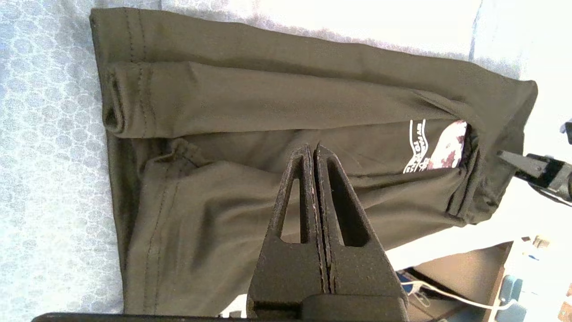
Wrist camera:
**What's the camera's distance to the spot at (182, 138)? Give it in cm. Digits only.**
17.3

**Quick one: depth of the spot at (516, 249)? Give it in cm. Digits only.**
97.9

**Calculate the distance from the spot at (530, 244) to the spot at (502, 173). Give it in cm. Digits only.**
84.8

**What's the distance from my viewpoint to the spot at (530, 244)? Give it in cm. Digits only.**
104.0

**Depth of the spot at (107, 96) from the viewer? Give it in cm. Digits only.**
14.7

